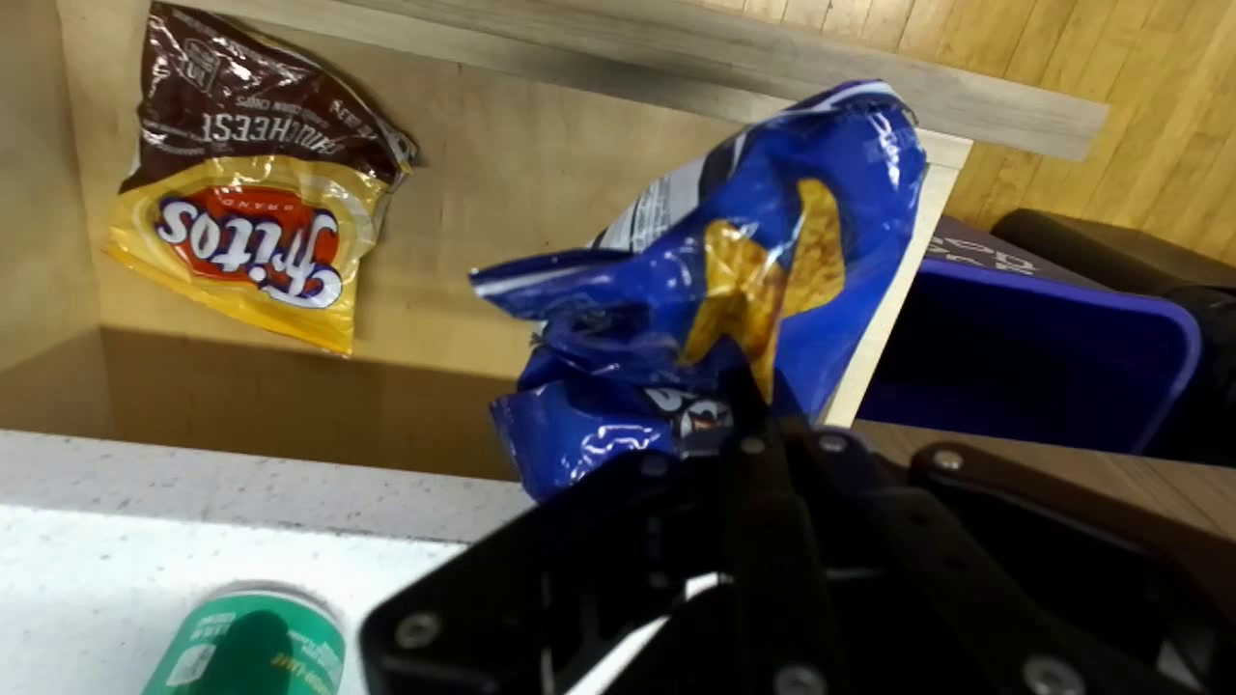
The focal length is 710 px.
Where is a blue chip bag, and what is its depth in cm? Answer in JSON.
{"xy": [736, 273], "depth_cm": 13.4}
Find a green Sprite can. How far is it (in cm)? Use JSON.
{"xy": [259, 638], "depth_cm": 22.6}
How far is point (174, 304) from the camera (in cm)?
34.7
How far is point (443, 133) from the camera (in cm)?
31.7
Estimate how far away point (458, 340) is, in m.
0.368
